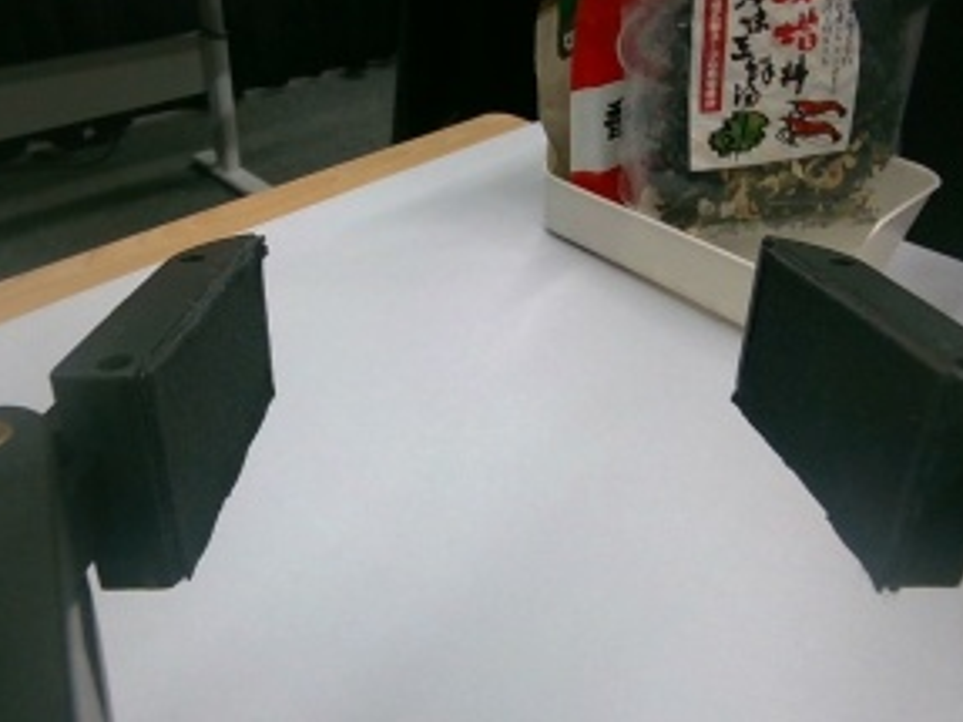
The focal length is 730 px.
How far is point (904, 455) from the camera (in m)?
0.082
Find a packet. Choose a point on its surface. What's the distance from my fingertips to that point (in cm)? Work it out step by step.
Where the fingertips would meet: at (495, 288), depth ≈ 10.8 cm
Packet: at (773, 25), depth ≈ 41.9 cm
Ahead = object depth − fingertip depth = 41.9 − 10.8 = 31.1 cm
Right of the fingertips ≈ 17.5 cm
Down from the fingertips ≈ -16.6 cm
Straight-line distance = √(ahead² + right² + down²) = √(31.1² + 17.5² + (-16.6)²) = 39.4 cm
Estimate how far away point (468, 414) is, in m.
0.391
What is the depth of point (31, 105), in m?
1.590
